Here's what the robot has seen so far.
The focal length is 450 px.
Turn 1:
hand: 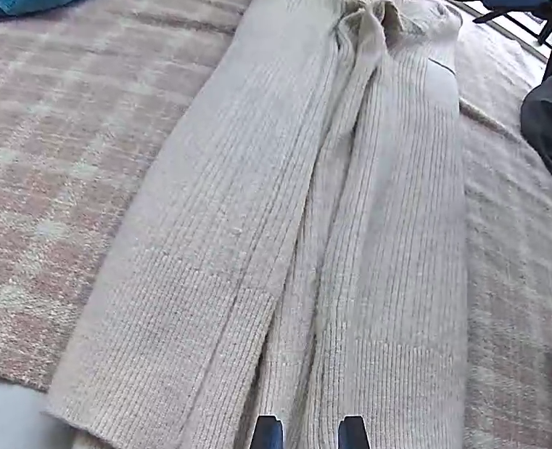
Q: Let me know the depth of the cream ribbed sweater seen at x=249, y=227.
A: Depth: 0.20 m.
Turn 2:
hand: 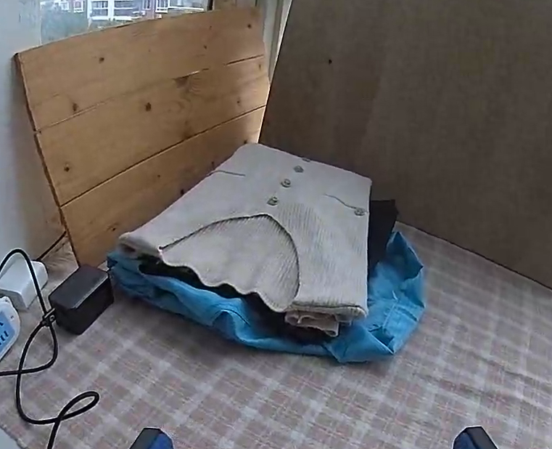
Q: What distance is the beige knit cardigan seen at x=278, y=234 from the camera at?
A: It's 0.50 m away.
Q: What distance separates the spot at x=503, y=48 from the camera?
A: About 0.54 m from the camera.
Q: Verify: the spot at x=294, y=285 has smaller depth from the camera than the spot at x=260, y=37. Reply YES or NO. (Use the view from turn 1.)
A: YES
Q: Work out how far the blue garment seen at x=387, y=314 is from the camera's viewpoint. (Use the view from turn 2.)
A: 0.47 m from the camera.
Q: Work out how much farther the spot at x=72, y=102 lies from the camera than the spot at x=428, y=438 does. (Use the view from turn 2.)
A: It's 0.10 m deeper.
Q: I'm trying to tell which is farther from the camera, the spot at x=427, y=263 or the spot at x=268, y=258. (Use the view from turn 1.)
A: The spot at x=427, y=263 sits farther back.
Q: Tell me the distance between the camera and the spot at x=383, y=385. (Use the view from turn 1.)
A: Its depth is about 0.19 m.
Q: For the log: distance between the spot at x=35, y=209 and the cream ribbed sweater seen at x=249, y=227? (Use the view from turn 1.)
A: 0.11 m
